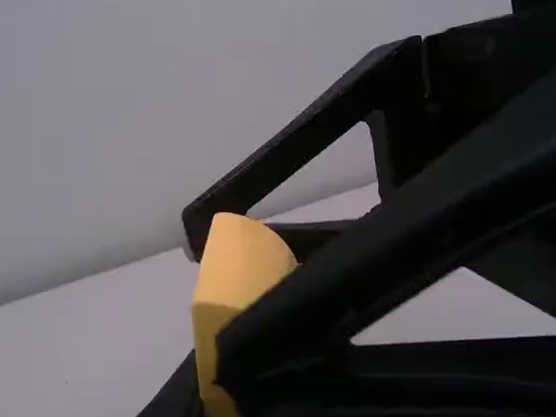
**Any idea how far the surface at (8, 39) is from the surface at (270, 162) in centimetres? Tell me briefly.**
Around 29.3 cm, point to point.

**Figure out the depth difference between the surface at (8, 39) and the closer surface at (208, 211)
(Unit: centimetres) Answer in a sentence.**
The surface at (8, 39) is farther by 18.4 cm.

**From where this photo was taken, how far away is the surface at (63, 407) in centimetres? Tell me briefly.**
Somewhere near 29.6 cm.

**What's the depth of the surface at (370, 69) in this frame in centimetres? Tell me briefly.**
Estimated at 10.3 cm.

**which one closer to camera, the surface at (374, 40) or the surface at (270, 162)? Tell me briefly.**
Should be the surface at (270, 162).

